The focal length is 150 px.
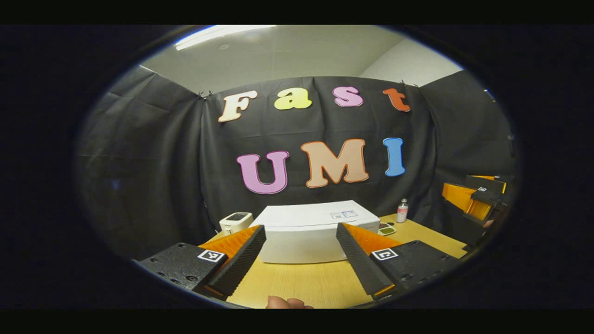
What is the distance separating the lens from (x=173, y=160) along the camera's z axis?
590 millimetres

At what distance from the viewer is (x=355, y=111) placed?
0.77 metres

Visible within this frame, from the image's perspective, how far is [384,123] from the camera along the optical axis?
73.1 centimetres

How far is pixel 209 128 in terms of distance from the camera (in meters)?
0.77

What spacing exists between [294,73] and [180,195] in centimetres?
149.1

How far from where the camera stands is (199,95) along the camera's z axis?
0.73 metres

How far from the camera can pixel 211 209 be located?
790 mm

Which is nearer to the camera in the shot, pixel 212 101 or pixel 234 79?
pixel 212 101

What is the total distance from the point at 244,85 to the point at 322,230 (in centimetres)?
99.1

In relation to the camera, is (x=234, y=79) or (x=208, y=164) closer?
(x=208, y=164)

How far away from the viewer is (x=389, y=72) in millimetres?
750

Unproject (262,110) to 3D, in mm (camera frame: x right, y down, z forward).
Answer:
(-197, -382, 771)

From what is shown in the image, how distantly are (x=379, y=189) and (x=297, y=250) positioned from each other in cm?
60.6

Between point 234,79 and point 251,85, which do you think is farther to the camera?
point 234,79

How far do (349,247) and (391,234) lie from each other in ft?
2.26

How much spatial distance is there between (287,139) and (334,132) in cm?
26.3

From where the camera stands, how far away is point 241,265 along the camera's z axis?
2.93 inches

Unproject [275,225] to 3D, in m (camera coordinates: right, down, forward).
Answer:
(-0.073, 0.210, 0.456)

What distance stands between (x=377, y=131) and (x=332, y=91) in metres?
0.39

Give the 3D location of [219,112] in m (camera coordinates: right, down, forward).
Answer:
(-0.484, -0.401, 0.773)

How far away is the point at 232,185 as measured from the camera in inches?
31.29
